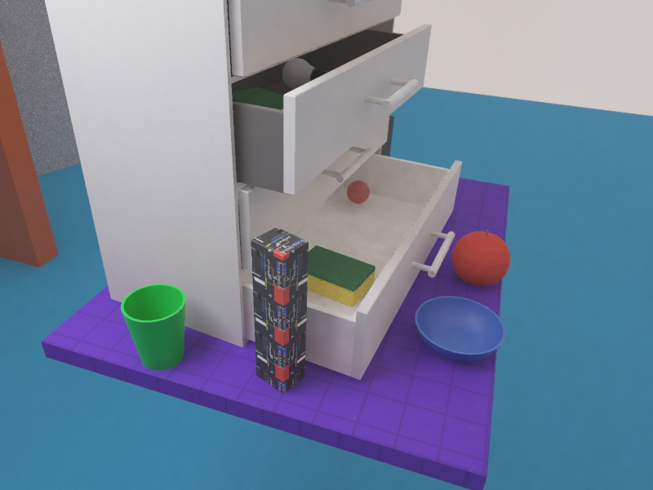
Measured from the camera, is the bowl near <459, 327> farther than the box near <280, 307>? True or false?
True

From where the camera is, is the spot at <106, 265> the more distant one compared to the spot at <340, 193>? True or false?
False

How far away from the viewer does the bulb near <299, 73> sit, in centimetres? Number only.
79.9

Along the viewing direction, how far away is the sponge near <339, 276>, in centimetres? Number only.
71.4

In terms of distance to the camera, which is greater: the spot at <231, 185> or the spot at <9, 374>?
spot at <9, 374>

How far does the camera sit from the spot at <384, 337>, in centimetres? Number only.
67.5

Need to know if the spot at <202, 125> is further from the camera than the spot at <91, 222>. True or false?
False

